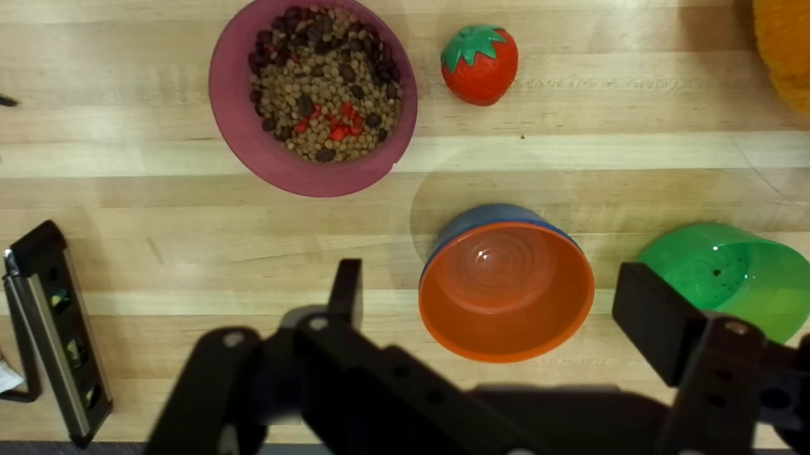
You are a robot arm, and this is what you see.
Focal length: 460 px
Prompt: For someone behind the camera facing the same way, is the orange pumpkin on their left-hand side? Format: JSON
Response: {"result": "no"}

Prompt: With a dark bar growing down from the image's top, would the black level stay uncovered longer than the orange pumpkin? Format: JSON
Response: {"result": "yes"}

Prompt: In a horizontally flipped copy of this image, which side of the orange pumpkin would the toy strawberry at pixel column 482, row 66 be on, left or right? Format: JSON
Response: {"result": "right"}

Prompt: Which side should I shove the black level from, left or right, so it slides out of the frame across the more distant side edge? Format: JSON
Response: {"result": "left"}

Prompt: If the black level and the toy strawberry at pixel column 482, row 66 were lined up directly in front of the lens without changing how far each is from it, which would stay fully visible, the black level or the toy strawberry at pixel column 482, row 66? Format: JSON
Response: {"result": "the toy strawberry"}

